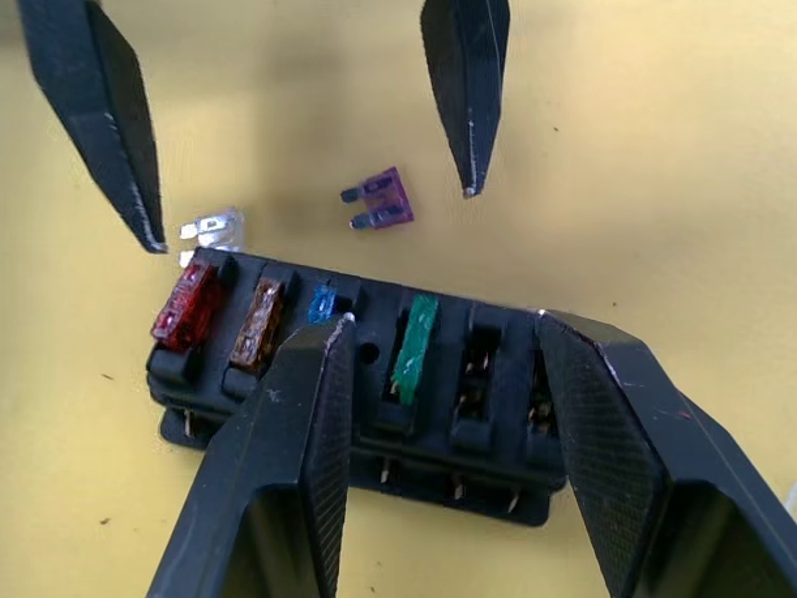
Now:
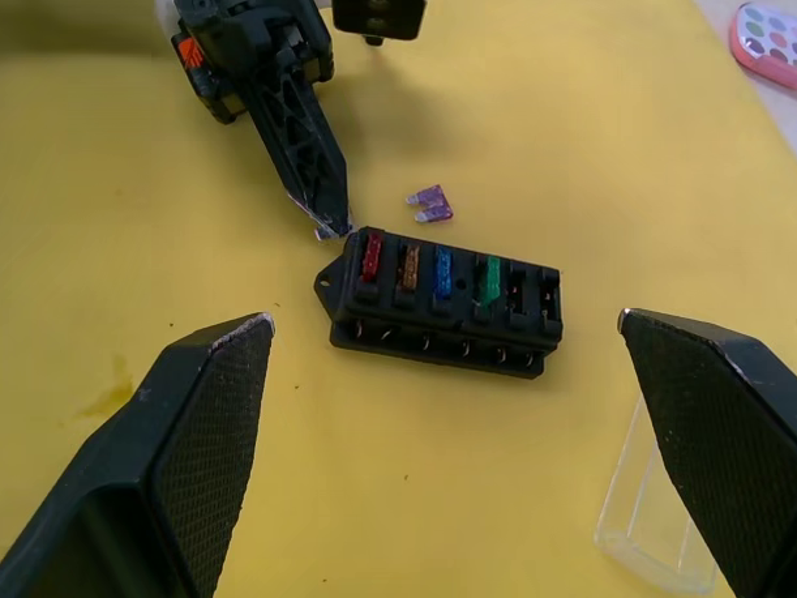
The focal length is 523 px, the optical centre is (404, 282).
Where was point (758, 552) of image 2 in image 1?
on the gripper
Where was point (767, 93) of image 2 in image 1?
out of view
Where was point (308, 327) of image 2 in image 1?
hidden
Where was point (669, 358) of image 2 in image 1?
on the gripper
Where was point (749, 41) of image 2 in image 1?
out of view
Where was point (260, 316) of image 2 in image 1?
on the gripper
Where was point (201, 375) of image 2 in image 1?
on the gripper
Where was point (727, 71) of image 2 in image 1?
out of view
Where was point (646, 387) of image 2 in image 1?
on the gripper
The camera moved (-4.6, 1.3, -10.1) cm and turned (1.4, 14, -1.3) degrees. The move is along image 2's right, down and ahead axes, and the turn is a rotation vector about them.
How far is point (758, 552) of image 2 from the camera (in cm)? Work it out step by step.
Same point in image 1: it moves with the camera, so can't triangulate
Depth ≈ 6.6 cm
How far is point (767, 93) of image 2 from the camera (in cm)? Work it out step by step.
Same point in image 1: out of view, so can't triangulate
Depth ≈ 42.6 cm
